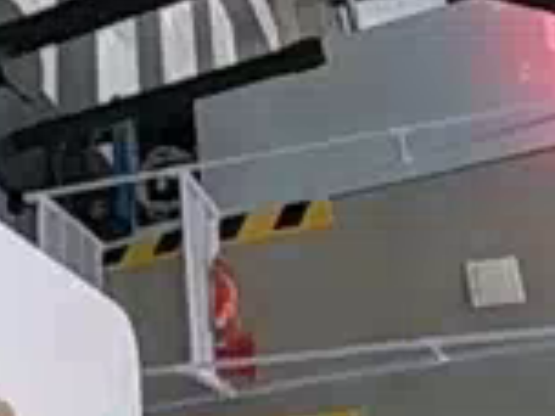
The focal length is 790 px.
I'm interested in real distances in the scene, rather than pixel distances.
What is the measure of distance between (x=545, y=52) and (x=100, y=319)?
6.747ft

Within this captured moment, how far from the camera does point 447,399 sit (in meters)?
2.024

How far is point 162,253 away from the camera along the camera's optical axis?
2.385 meters

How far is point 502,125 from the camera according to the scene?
2.293 meters

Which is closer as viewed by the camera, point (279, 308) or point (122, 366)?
point (122, 366)

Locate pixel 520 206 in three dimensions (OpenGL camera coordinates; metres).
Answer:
(0.609, -0.001, -2.186)

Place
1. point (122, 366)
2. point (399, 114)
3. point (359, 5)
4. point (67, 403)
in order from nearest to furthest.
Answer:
point (67, 403) → point (122, 366) → point (399, 114) → point (359, 5)

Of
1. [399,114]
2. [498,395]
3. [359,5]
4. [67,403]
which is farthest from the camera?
[359,5]

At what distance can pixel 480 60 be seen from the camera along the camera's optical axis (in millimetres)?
2424

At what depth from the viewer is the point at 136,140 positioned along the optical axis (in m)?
2.748

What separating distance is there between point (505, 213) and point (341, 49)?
737mm

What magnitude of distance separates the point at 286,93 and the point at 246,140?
0.635ft

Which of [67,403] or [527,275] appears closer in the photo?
[67,403]

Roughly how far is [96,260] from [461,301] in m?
1.041

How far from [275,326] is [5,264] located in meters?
1.773

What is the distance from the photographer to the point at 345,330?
7.083ft

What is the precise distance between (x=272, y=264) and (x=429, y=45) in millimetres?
802

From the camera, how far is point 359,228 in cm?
227.2

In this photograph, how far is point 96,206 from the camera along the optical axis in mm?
2543

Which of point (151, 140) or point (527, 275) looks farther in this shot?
point (151, 140)

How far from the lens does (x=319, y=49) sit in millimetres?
1970

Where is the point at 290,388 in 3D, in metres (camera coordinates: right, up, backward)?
(0.030, -0.481, -2.111)

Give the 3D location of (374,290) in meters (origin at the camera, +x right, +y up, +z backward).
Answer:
(0.248, -0.223, -2.183)
